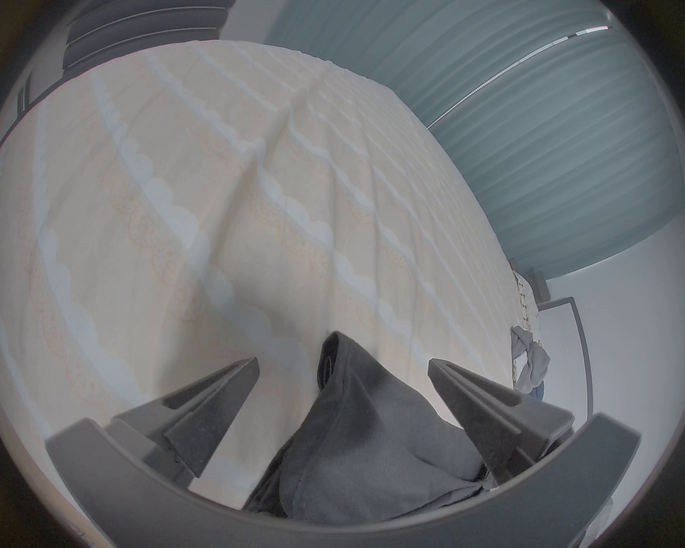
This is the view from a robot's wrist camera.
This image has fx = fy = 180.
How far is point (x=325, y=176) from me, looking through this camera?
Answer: 6.4 in
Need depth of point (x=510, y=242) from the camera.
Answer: 48.0 in
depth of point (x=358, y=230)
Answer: 6.4 in
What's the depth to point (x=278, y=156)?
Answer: 5.4 in
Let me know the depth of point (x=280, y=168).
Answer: 5.3 in
